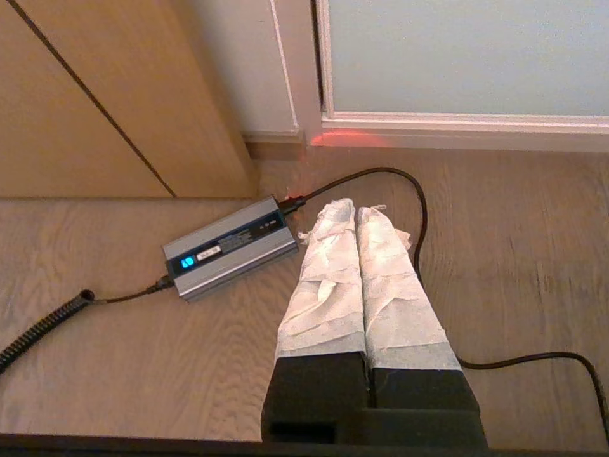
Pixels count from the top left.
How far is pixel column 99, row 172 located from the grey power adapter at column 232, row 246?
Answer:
Approximately 10.8 inches
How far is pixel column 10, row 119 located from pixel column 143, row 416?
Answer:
Approximately 20.2 inches
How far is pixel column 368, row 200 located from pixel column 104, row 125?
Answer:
Approximately 18.5 inches
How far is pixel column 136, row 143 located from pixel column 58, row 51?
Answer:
Approximately 7.4 inches
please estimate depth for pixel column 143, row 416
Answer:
Approximately 27.8 inches
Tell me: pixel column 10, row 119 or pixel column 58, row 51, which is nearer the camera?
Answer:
Pixel column 58, row 51
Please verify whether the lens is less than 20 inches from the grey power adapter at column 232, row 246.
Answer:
No
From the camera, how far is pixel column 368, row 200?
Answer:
Approximately 31.6 inches
